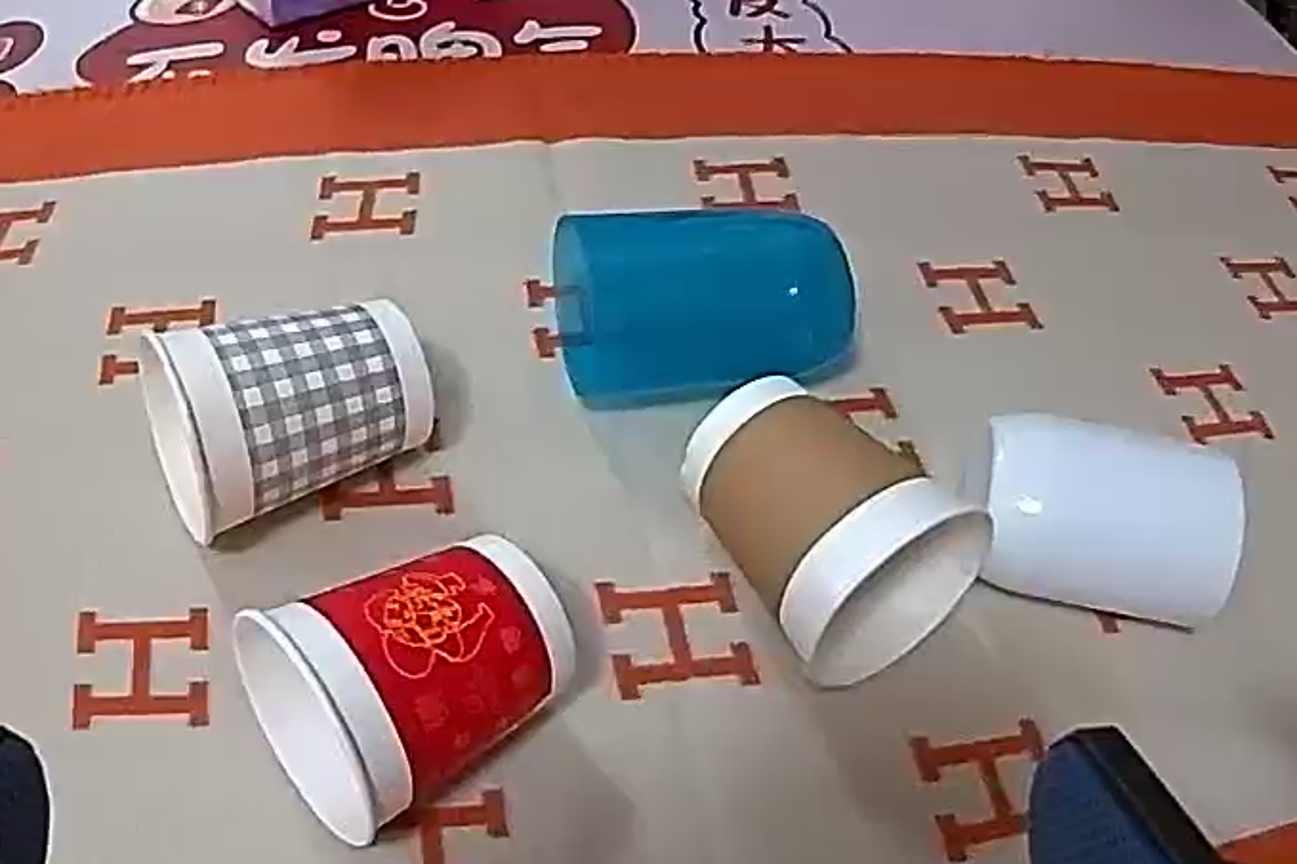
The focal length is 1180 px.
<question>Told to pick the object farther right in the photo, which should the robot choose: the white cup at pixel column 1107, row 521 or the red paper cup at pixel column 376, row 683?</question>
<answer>The white cup</answer>
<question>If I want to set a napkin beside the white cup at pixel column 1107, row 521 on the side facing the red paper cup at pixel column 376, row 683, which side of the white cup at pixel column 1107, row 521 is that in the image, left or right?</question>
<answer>Left</answer>
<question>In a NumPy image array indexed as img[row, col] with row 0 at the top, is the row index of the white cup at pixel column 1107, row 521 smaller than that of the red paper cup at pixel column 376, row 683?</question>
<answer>Yes</answer>
